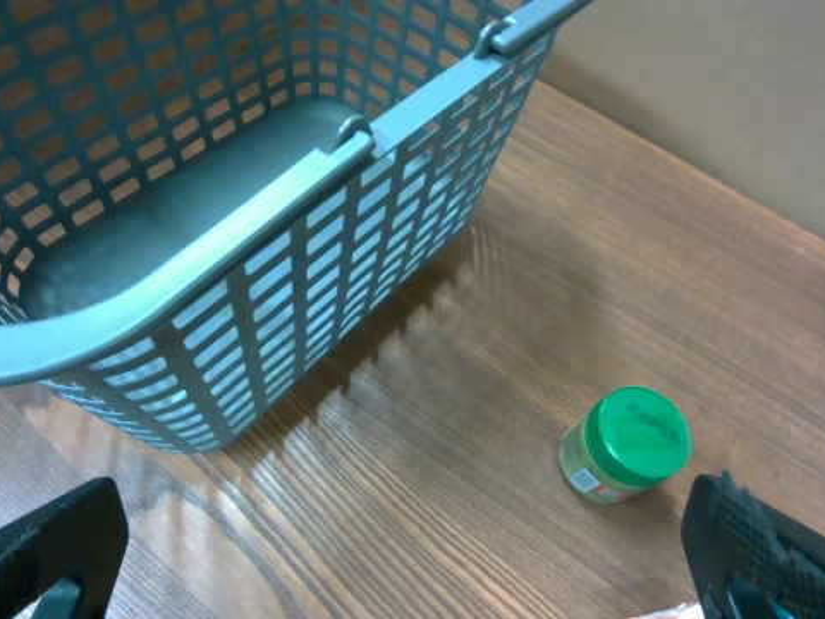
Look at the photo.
In the real scene, the jar seen at (624, 447) and the grey basket seen at (167, 177) are separated by 45.8 cm, point to point.
The physical length of the jar seen at (624, 447) comes to roughly 9.8 cm.
The estimated width of the jar seen at (624, 447) is 6.3 cm.
Comparing the grey basket seen at (167, 177) and the jar seen at (624, 447), the more distant object is the grey basket.
